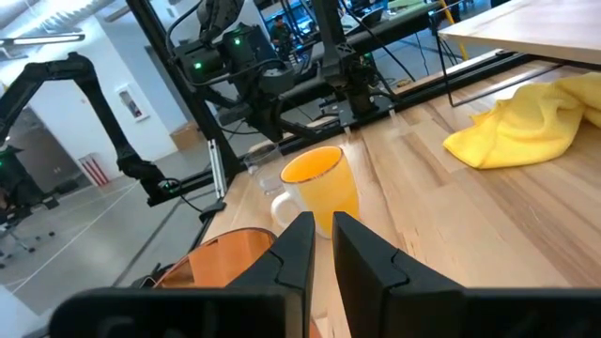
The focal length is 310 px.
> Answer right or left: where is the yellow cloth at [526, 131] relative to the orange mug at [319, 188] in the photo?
right
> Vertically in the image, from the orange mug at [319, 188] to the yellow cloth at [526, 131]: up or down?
up
